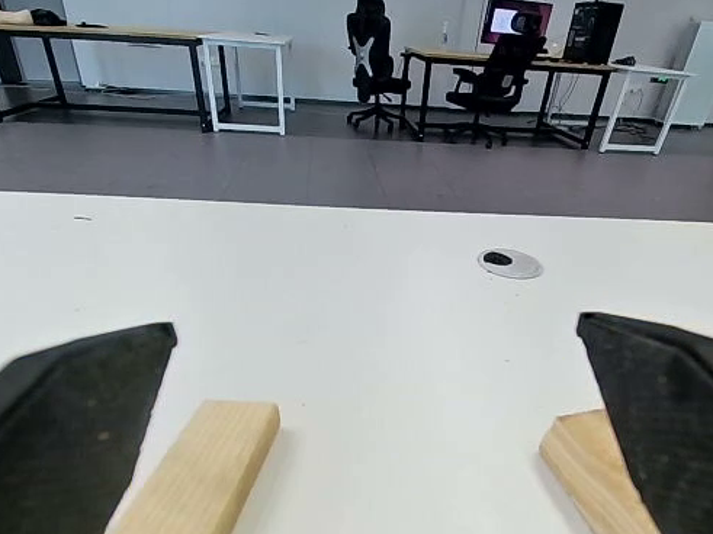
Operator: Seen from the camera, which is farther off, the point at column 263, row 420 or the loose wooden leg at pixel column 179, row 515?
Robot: The point at column 263, row 420, I'd say.
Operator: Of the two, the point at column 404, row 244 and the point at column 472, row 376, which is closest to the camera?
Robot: It's the point at column 472, row 376.
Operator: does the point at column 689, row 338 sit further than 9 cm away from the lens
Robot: No
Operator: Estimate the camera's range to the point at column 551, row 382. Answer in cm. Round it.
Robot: I'd say 28 cm.
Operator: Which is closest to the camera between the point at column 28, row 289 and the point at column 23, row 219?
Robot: That would be the point at column 28, row 289.
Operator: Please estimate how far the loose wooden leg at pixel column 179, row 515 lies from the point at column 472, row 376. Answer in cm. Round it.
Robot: About 18 cm.
